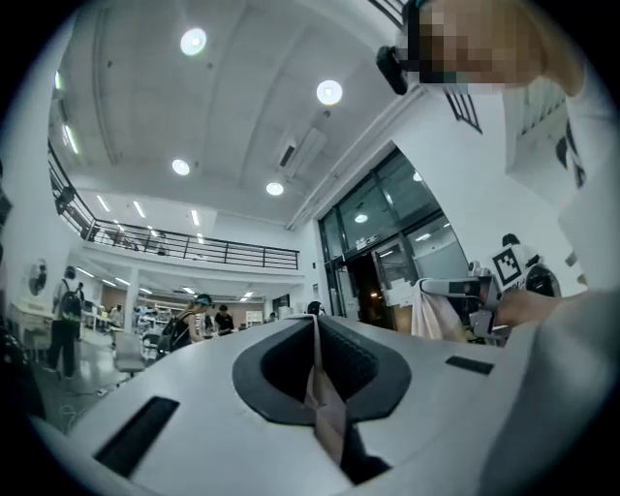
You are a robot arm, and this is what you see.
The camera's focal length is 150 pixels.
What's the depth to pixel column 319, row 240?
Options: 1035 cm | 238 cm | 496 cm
496 cm
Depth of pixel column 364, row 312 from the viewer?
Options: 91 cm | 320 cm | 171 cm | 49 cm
320 cm
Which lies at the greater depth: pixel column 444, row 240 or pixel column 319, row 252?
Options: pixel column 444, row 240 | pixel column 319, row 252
pixel column 319, row 252
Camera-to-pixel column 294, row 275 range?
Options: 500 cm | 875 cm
500 cm
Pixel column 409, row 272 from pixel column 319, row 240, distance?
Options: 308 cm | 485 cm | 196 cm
308 cm
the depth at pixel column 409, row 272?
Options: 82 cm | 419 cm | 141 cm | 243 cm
243 cm
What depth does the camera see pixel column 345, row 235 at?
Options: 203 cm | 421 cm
421 cm
